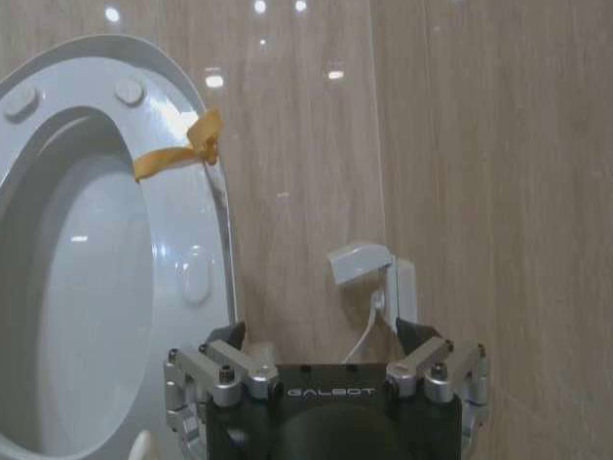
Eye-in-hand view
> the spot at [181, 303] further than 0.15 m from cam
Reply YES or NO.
YES.
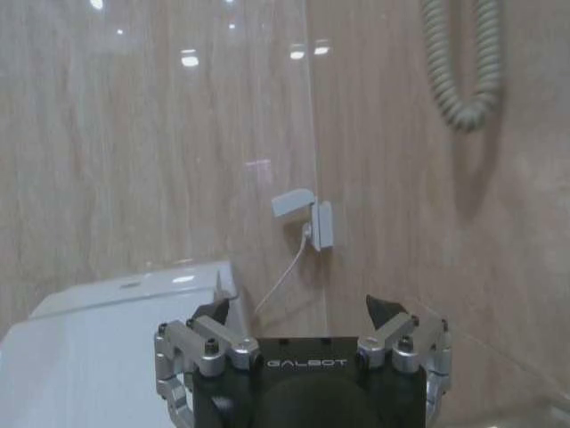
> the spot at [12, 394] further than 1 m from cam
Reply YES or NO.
NO.
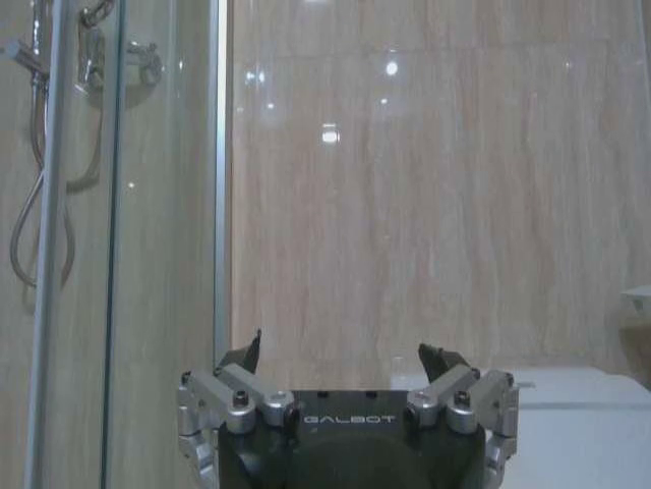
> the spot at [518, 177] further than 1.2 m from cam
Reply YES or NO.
NO.
